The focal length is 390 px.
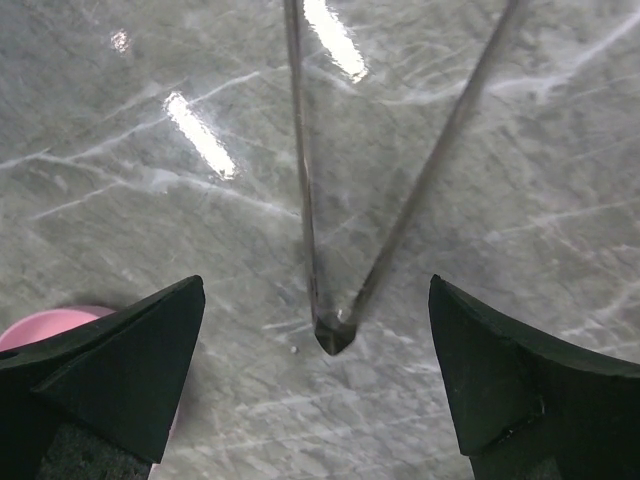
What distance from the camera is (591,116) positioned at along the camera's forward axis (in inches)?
7.28

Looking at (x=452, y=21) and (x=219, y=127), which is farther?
(x=219, y=127)

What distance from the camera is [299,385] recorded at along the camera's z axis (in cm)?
24.2

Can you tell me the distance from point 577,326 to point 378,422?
0.130 meters

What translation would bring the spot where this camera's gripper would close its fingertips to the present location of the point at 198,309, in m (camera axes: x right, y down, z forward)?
(-0.043, 0.008, -0.003)

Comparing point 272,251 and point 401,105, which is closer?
point 401,105

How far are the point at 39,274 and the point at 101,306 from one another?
0.135 ft

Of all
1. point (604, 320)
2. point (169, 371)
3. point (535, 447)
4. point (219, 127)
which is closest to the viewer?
point (535, 447)

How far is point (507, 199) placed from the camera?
0.199 metres

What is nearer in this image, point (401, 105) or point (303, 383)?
point (401, 105)

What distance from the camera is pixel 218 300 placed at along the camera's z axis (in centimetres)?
22.6

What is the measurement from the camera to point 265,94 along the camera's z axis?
0.623ft

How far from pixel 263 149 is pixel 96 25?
0.316 feet

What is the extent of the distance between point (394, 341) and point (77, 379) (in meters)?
0.178

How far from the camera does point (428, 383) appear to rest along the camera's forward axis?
236mm

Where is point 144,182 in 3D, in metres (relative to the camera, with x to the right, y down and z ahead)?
(-0.097, -0.029, 0.207)

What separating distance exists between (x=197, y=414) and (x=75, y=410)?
0.648 ft

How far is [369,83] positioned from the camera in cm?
18.6

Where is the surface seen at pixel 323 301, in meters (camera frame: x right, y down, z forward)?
(-0.002, 0.036, 0.223)

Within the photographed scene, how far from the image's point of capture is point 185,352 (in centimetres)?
13.2

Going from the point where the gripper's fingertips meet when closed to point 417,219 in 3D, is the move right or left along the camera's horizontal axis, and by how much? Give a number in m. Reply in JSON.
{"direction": "right", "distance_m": 0.052}

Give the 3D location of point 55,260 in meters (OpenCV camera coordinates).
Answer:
(-0.157, 0.013, 0.224)

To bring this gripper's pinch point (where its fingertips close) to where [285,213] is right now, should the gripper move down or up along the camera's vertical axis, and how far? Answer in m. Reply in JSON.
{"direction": "up", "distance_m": 0.031}

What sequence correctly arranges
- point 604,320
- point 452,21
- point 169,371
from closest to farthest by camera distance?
point 169,371 → point 452,21 → point 604,320

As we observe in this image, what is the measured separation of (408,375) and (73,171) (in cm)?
22.0

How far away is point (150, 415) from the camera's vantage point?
0.107 metres

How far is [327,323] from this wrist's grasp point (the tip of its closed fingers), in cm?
8.4
